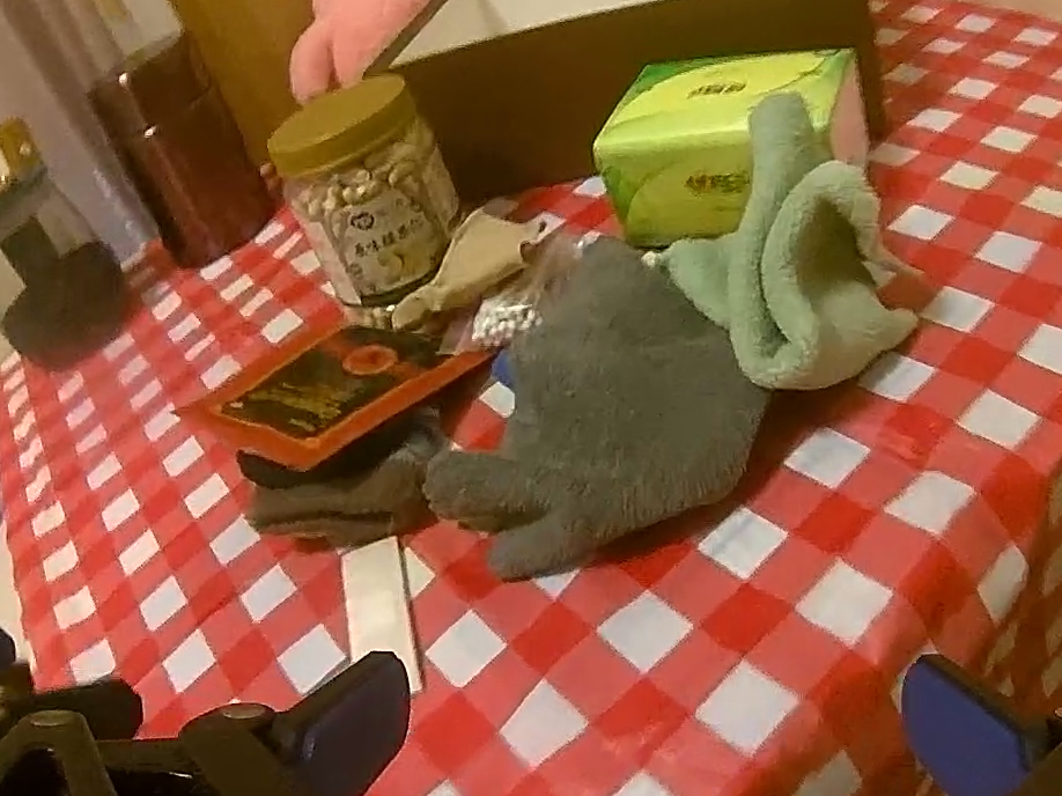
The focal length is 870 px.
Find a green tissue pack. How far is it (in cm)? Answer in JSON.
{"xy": [672, 156], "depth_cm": 43.9}
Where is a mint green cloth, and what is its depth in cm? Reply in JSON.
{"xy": [788, 286], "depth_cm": 33.7}
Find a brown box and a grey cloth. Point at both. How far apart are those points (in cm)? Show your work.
Brown box: pixel (518, 61), depth ~ 51.4 cm
Grey cloth: pixel (634, 422), depth ~ 36.1 cm
Offset across the image ~ 25.4 cm
Depth offset = 51.4 - 36.1 = 15.3 cm
Total distance = sqrt(offset across the image**2 + depth offset**2) = sqrt(25.4**2 + 15.3**2) = 29.7 cm
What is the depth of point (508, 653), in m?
0.34
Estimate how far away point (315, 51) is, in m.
0.69
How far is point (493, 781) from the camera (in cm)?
30.1
